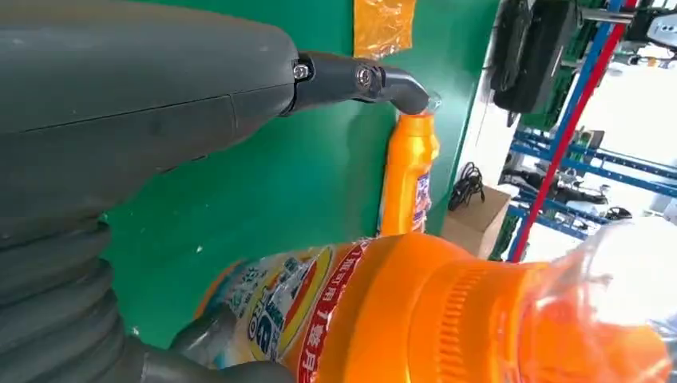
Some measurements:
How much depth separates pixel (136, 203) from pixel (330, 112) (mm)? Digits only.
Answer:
150
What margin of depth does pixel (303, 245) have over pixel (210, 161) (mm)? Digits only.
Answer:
159
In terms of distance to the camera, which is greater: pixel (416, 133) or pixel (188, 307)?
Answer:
pixel (416, 133)
